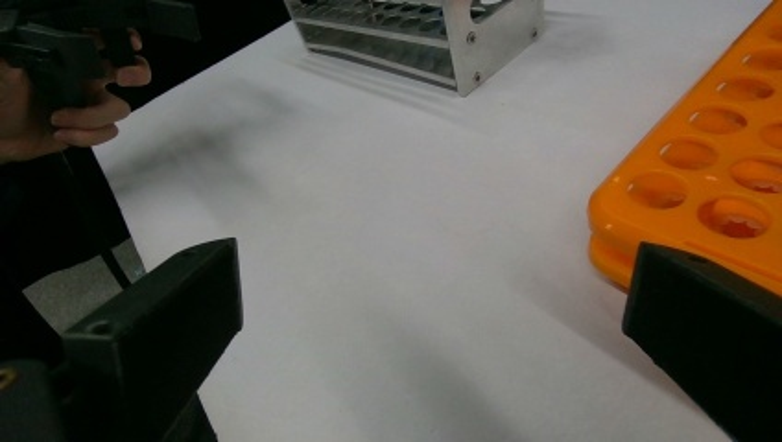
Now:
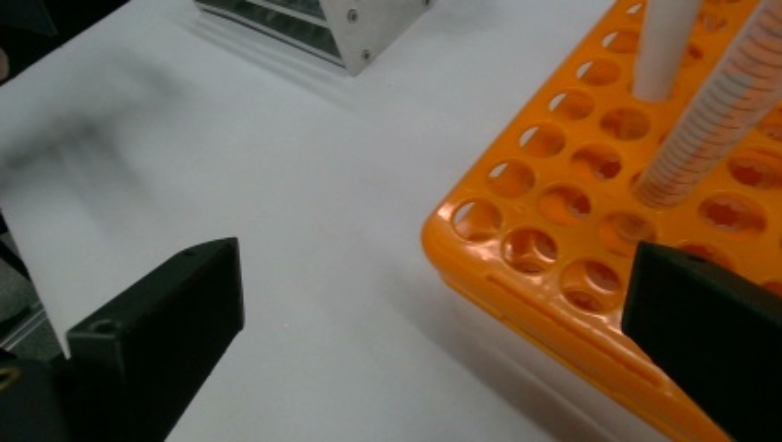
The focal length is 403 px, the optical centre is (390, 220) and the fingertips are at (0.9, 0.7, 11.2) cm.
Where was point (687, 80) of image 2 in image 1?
out of view
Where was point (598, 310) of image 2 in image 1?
out of view
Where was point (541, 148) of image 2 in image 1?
[717, 127]
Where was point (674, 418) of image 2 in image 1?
out of view
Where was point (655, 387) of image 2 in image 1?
out of view
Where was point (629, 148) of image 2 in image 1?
out of view
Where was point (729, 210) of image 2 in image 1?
out of view
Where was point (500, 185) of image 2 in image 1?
[675, 161]
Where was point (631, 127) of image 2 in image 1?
out of view
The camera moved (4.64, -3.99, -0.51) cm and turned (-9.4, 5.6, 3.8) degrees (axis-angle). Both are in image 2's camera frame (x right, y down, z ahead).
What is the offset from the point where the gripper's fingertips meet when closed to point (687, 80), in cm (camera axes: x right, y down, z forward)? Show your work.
In image 1: out of view, so can't triangulate
Estimated depth ≈ 16.0 cm
Right of the camera ≈ 11.9 cm
Down from the camera ≈ -5.7 cm
Offset = (right, down, depth) - fingertips = (11.9, -5.7, 16.0) - (0.9, 0.7, 11.2) = (11.0, -6.4, 4.8) cm
Would the fingertips close on that exact spot? no
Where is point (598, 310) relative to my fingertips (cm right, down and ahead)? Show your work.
In image 1: out of view, so can't triangulate
Estimated depth ≈ 12.4 cm
Right of the camera = (x - centre x) × depth / focal length = (598 - 390) × 12.4 / 403 = 6.4 cm
Down from the camera = (y - centre y) × depth / focal length = (310 - 220) × 12.4 / 403 = 2.8 cm
Offset = (right, down, depth) - fingertips = (6.4, 2.8, 12.4) - (0.9, 0.7, 11.2) = (5.5, 2.1, 1.2) cm
Would the fingertips close on that exact spot? no
